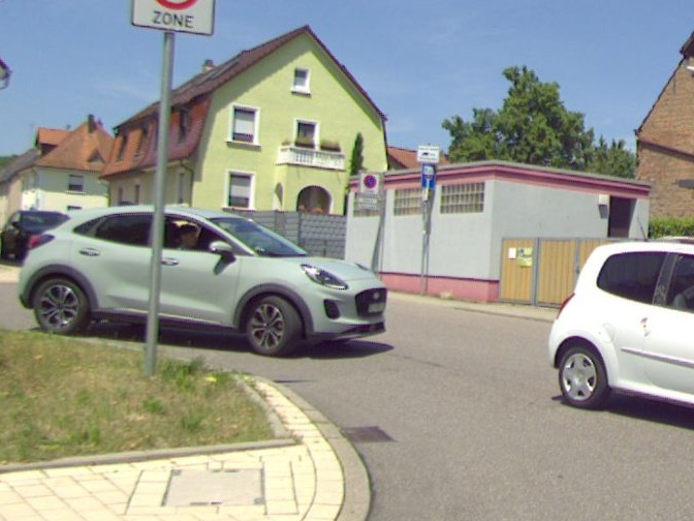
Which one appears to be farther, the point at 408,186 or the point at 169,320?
the point at 408,186

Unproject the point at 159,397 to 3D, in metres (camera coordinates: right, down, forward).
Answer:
(-1.27, 0.93, 7.76)

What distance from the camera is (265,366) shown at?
10784 mm

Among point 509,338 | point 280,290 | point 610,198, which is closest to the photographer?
point 280,290

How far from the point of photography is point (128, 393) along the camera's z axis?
7.85 meters

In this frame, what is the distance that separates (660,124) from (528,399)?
87.9 ft

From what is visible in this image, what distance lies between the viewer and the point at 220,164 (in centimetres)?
4802

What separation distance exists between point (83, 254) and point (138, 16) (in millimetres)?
4819

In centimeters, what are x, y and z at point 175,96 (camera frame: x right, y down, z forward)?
(-835, -798, 5533)

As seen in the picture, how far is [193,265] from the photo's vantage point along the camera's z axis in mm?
11990

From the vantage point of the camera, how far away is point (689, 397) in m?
7.70

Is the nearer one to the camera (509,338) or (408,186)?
(509,338)

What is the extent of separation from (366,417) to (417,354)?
4093 millimetres

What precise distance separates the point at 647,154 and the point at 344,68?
19631 mm

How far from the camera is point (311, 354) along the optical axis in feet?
38.6

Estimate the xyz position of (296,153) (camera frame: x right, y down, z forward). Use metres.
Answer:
(-2.08, -4.66, 48.11)

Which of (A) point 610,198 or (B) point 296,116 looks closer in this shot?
(A) point 610,198

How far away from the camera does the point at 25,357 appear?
29.8ft

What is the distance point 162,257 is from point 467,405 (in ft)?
15.3

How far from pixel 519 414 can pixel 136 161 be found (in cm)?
4878

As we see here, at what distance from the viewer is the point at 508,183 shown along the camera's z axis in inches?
967

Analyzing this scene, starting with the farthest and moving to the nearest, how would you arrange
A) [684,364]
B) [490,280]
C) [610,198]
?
[610,198]
[490,280]
[684,364]

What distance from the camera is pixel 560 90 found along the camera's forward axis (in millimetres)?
49478
